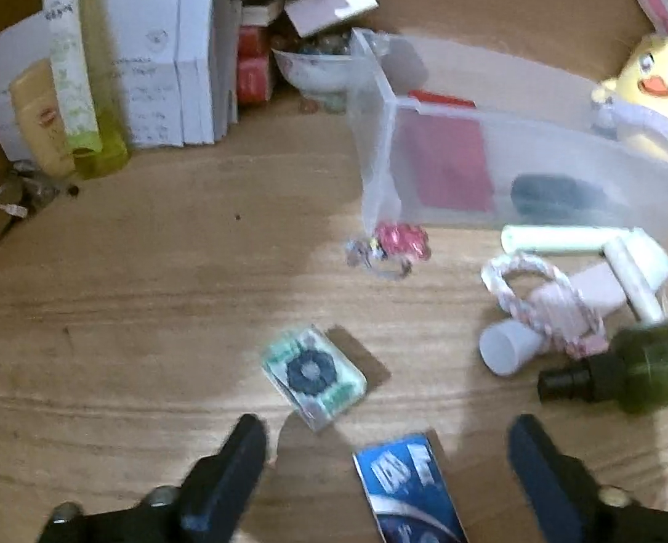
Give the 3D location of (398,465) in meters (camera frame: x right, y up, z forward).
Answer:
(0.021, -0.065, 0.115)

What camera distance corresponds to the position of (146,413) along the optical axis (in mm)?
134

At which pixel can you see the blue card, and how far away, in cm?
(411, 505), 10.5 cm

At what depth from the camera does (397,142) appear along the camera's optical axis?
0.536ft

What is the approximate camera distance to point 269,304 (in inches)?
6.76

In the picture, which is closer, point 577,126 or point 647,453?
point 647,453

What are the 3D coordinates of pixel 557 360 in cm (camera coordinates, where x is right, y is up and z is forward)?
(10.4, -4.0, 15.1)

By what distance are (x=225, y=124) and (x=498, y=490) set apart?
301mm

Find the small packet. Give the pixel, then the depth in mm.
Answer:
(314,376), 135 mm

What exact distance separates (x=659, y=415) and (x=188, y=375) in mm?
227

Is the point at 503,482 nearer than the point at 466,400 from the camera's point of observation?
Yes

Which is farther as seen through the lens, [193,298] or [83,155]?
[83,155]

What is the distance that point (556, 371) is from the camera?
0.134 meters

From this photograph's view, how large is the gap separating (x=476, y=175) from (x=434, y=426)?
12.5 cm

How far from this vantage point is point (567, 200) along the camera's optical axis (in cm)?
19.4

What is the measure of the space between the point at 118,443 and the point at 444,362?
0.466ft

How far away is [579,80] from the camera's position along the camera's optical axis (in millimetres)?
270

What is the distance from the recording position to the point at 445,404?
0.456 feet

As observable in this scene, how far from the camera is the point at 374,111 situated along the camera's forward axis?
0.587ft
